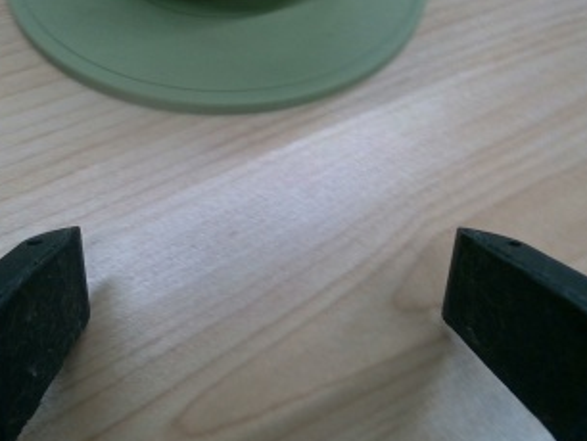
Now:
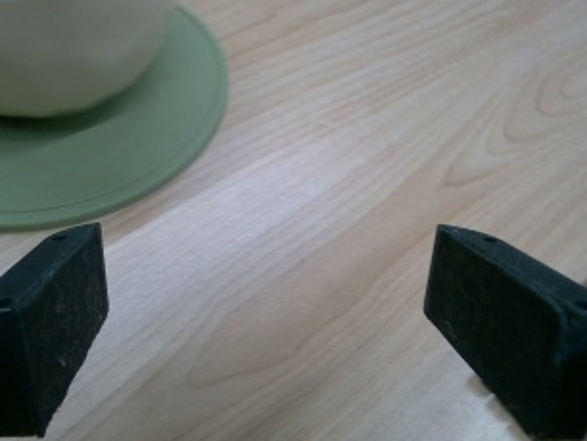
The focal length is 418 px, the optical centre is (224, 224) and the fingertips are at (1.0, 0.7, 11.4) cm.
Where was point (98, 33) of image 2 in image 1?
out of view
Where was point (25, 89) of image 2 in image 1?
out of view
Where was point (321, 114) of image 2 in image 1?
[540, 28]
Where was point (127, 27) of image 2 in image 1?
out of view
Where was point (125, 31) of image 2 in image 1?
out of view
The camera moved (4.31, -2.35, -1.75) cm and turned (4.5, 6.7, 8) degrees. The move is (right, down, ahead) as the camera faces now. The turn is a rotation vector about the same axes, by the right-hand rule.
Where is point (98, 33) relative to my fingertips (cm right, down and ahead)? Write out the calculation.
Match in image 1: out of view, so can't triangulate
Depth by eye ≈ 12.1 cm
Right of the camera = (x − centre x) × depth ÷ focal length = (98 − 224) × 12.1 ÷ 418 = -3.6 cm
Down from the camera = (y − centre y) × depth ÷ focal length = (33 − 224) × 12.1 ÷ 418 = -5.5 cm
Offset = (right, down, depth) − fingertips = (-3.6, -5.5, 12.1) − (1.0, 0.7, 11.4) = (-4.6, -6.2, 0.7) cm
If I closed now, would that point be between the fingertips? no
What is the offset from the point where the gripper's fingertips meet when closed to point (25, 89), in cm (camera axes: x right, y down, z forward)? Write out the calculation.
Match in image 1: out of view, so can't triangulate
Depth by eye ≈ 13.0 cm
Right of the camera = (x − centre x) × depth ÷ focal length = (25 − 224) × 13.0 ÷ 418 = -6.2 cm
Down from the camera = (y − centre y) × depth ÷ focal length = (89 − 224) × 13.0 ÷ 418 = -4.2 cm
Offset = (right, down, depth) − fingertips = (-6.2, -4.2, 13.0) − (1.0, 0.7, 11.4) = (-7.2, -4.9, 1.6) cm
If I closed now, would that point be between the fingertips? no
